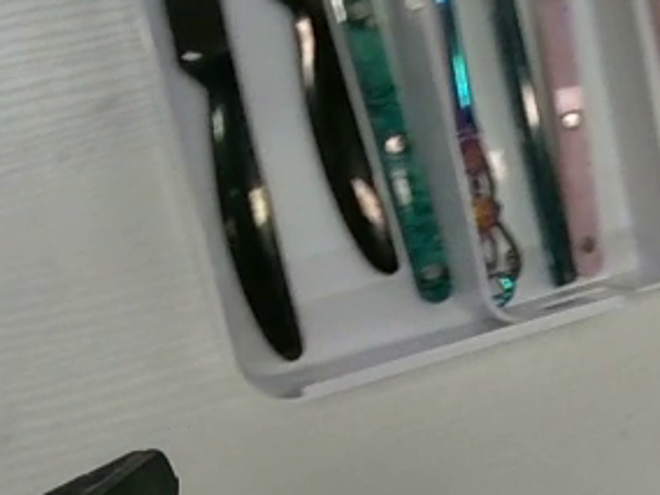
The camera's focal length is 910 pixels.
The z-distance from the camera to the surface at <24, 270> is 12.1 in.
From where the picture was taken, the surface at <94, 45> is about 12.3 in away.
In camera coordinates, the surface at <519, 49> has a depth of 12.8 in.
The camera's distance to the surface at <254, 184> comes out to 12.4 in.
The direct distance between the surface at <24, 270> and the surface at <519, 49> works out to 7.2 in.
